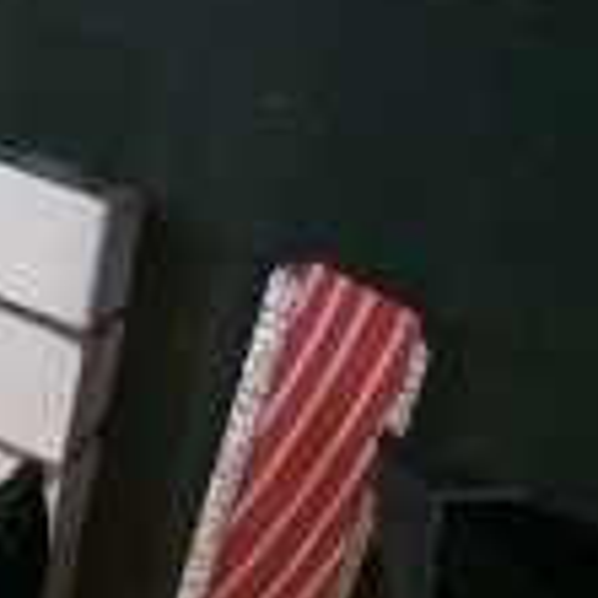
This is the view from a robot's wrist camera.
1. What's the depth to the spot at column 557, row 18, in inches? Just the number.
8.0
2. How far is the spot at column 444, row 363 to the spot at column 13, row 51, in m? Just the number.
0.122
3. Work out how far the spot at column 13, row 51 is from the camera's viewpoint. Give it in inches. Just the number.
8.3
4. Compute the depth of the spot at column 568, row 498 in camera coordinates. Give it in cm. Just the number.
21.0
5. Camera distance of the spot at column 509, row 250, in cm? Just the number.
20.7
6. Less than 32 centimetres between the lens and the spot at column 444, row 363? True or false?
True
